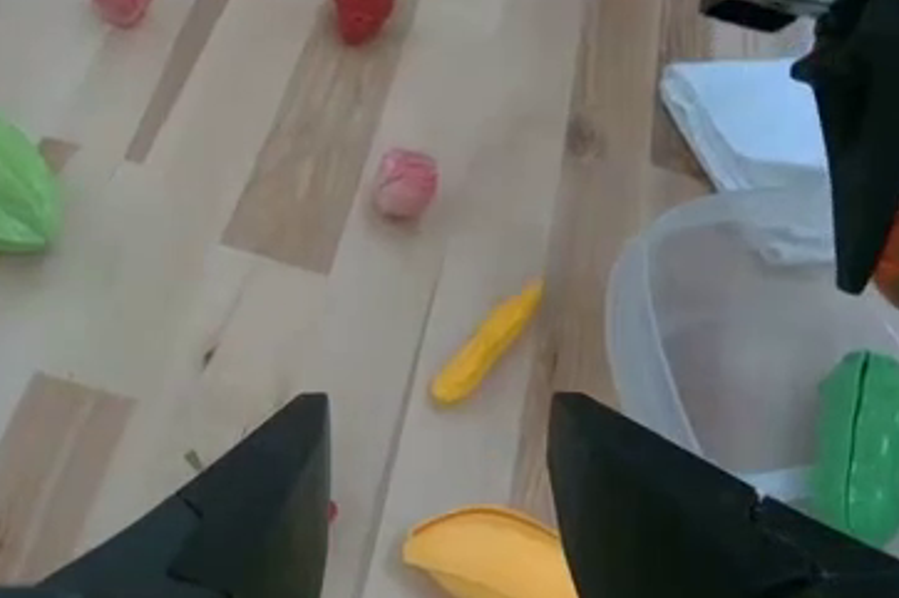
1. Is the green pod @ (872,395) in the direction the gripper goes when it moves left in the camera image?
no
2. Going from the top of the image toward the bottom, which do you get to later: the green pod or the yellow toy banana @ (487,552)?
the yellow toy banana
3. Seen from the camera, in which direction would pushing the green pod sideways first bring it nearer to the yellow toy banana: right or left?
left
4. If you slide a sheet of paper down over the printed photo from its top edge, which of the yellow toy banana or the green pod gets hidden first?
the green pod
